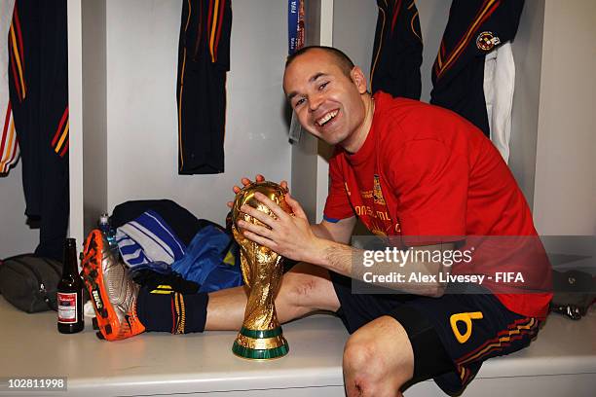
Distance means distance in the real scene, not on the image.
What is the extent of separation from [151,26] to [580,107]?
1.67m

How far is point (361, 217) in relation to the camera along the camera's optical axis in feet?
5.88

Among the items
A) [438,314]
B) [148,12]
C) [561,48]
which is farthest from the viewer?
[148,12]

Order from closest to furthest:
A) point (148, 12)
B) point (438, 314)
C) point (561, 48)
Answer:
point (438, 314) → point (561, 48) → point (148, 12)

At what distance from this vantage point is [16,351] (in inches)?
64.2

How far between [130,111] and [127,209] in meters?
0.49

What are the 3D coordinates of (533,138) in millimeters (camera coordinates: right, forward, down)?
(799, 2082, -203)

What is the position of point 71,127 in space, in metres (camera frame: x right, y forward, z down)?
(-0.71, 1.93, -0.22)

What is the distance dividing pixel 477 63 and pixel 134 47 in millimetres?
1356

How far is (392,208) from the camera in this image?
5.16 ft

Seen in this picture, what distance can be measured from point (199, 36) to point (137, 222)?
74cm

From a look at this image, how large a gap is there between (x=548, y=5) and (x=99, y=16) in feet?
5.22

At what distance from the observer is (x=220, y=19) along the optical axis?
2338 mm

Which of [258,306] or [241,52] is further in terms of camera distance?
[241,52]

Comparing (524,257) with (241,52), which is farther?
(241,52)

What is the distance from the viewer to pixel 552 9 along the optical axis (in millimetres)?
2027

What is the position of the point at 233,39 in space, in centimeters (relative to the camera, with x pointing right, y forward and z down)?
(-27, 258, -67)

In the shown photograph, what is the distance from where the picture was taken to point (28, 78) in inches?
84.2

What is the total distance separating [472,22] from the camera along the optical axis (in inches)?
84.9

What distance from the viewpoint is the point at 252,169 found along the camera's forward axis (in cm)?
267

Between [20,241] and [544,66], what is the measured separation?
2.12 metres

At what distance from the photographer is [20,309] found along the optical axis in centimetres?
197
